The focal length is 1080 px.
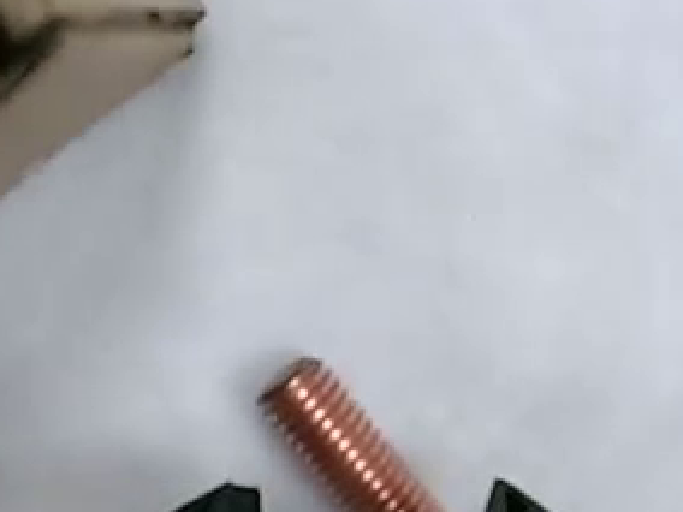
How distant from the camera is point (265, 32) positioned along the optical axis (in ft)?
0.405

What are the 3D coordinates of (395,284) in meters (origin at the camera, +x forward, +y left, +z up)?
(0.129, -0.006, -0.003)

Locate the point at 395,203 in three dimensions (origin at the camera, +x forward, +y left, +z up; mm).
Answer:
(127, -6, 6)

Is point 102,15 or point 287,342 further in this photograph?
point 287,342

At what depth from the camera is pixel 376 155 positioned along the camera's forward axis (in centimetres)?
12.6

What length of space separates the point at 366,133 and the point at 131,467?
0.166 feet

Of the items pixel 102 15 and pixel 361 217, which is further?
pixel 361 217

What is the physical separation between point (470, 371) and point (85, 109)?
0.055 meters

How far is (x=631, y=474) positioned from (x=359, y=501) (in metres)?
0.034

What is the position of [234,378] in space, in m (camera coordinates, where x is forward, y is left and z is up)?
(0.132, 0.013, -0.015)

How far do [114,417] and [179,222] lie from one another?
2.6 cm

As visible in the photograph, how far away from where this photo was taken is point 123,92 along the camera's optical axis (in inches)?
4.59

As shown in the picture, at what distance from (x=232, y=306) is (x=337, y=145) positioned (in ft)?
0.075

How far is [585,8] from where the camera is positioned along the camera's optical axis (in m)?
0.123

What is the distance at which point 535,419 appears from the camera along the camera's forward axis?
5.23 inches

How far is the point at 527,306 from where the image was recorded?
130 mm

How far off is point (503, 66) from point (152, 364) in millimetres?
54

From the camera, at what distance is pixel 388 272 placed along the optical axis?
12.9 centimetres

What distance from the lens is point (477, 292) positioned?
130 mm

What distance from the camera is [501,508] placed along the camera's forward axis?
12.5 cm

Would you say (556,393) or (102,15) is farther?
(556,393)
